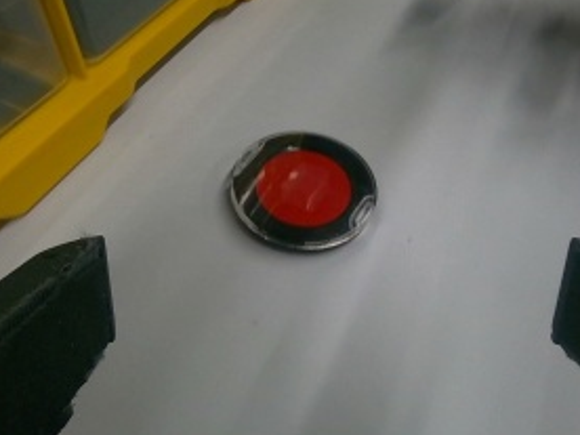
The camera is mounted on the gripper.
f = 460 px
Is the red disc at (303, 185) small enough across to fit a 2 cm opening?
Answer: no
